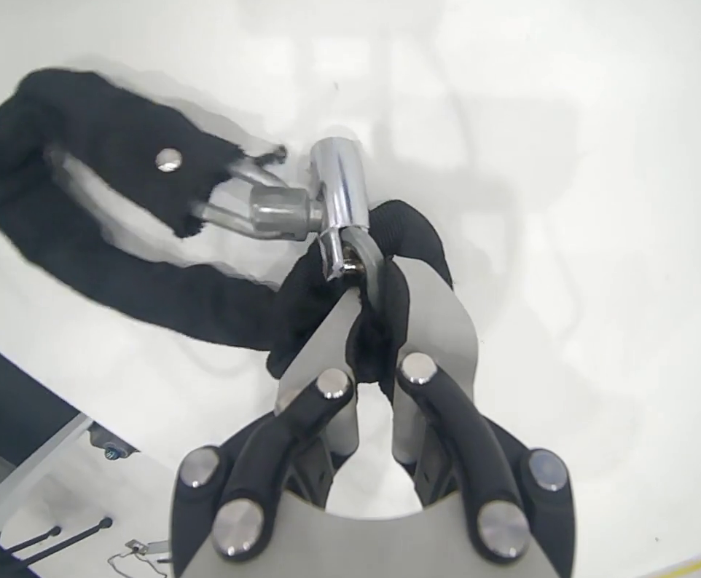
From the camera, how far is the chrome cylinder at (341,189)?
0.11 metres.

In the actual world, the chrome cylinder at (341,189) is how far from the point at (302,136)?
0.03 metres.

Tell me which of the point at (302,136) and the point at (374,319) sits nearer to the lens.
The point at (374,319).

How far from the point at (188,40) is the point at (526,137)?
0.12 metres.

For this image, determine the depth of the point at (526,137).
0.12 metres.

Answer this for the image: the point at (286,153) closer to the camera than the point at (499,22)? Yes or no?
No.

